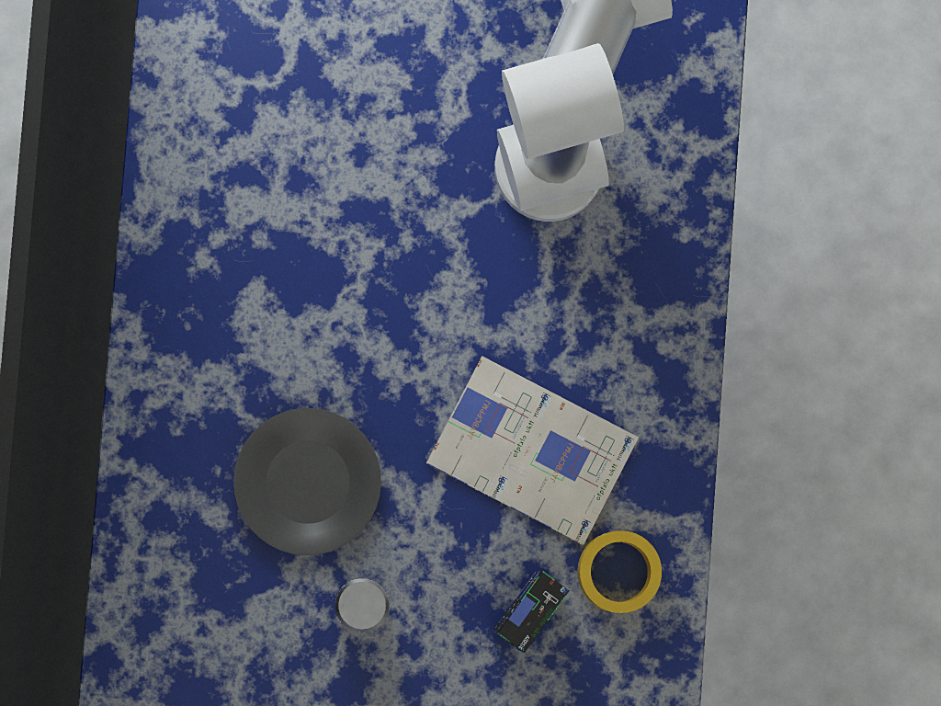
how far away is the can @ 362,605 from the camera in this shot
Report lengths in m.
3.59
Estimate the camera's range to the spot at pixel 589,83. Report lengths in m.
3.32
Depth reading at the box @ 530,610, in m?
3.54
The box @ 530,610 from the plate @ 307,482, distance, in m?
0.36
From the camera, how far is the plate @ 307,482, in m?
3.72
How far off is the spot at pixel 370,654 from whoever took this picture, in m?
3.70
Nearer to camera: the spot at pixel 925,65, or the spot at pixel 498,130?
spot at pixel 498,130
